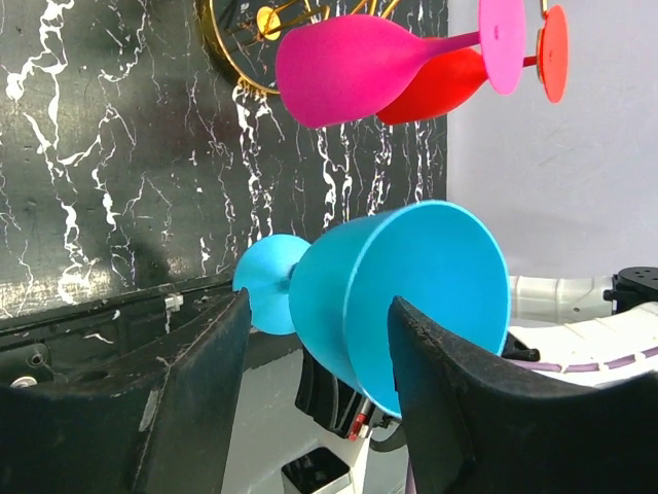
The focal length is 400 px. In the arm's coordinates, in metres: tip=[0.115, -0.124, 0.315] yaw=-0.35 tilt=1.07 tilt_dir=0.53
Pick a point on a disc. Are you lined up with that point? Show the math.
Disc: at (263, 272)
Going straight down, the gripper lands at: (316, 301)
Offset right in the image ≈ 0.077 m (measured in the arm's xy plane; from this camera angle, the point appears left of the landing spot)
Offset up in the image ≈ -0.015 m (measured in the arm's xy plane; from this camera angle, the point appears above the landing spot)
Image right, in the arm's axes = (cos(yaw), sin(yaw)) = (cos(-0.35), sin(-0.35)) = (0.939, -0.343)
Image up, in the arm's axes = (-sin(yaw), cos(yaw)) = (0.343, 0.939)
Move = offset right × image right + offset up × image up = 0.077 × (0.939, -0.343) + (-0.015) × (0.343, 0.939) = (0.067, -0.040) m
Target = tip + move = (0.115, -0.124) + (0.067, -0.040) = (0.182, -0.164) m
Length of the move = √(0.067² + (-0.040)²) = 0.078 m
Lined up (within 0.02 m)? 0.078 ≥ 0.02, so no
